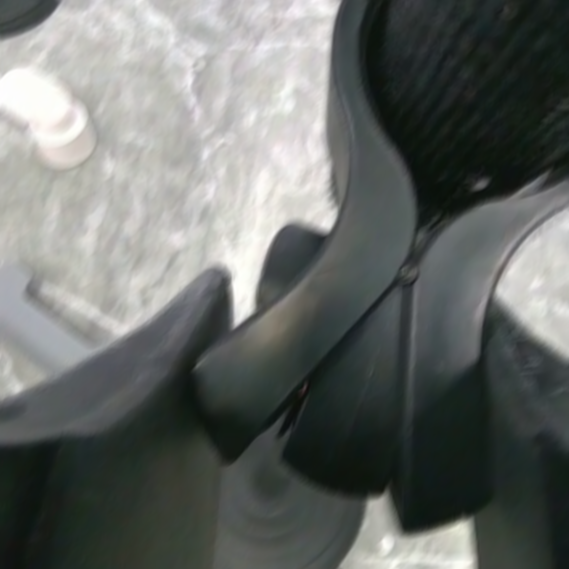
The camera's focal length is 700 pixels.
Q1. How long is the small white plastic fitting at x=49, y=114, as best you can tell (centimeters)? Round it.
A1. 7 centimetres

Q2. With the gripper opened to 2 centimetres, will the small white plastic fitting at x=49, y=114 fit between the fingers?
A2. no

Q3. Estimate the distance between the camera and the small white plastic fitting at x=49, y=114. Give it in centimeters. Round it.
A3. 44 centimetres

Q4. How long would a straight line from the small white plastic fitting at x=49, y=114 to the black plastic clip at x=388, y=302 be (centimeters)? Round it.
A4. 41 centimetres

